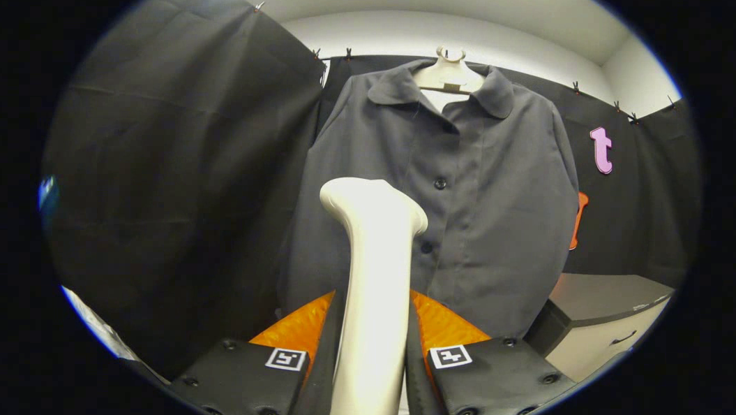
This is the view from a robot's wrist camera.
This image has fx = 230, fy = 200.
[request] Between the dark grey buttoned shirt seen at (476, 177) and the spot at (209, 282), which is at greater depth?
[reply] the spot at (209, 282)
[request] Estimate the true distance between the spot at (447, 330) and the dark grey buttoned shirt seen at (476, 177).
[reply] 262 mm
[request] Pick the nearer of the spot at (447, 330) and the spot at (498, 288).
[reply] the spot at (447, 330)
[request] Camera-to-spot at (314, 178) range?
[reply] 330 mm
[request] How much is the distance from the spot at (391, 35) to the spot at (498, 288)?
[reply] 2133 mm
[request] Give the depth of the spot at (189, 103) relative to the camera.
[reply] 476 mm
